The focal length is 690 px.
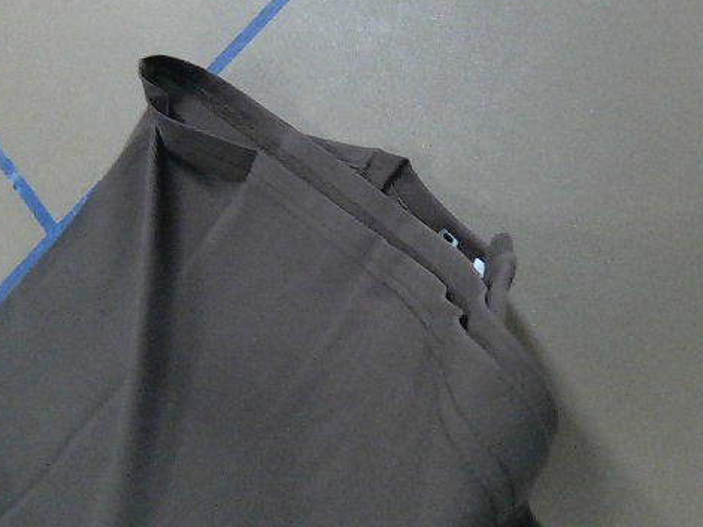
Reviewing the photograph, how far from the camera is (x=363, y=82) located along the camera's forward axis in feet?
1.375

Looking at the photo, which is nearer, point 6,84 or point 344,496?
point 344,496

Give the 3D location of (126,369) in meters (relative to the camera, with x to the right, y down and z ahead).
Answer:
(-0.131, 0.062, 0.404)

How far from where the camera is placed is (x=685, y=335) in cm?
33.2

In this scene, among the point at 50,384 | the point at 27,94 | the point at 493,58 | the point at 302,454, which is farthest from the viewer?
the point at 27,94

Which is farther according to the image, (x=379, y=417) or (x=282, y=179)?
(x=282, y=179)

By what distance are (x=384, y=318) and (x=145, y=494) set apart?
0.164 metres

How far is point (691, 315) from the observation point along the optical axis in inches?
13.11

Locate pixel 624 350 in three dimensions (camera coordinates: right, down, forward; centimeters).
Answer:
(13.5, 4.3, 34.0)

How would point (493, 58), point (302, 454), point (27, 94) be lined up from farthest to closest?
point (27, 94) > point (493, 58) > point (302, 454)

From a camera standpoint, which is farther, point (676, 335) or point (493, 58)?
point (493, 58)

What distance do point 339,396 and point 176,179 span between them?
0.564ft

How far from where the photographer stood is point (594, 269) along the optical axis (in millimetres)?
353

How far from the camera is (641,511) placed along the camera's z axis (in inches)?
12.68

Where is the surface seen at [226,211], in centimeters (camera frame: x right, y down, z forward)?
(-7.4, -3.1, 41.2)

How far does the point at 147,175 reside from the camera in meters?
0.431

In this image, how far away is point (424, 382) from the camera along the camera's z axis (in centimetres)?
34.4

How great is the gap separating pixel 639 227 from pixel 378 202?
0.135 m

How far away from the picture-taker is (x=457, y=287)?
1.142 feet

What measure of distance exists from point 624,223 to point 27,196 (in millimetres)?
391

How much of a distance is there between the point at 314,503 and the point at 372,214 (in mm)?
154

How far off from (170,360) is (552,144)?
0.245m

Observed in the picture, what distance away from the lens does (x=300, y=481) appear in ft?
1.169
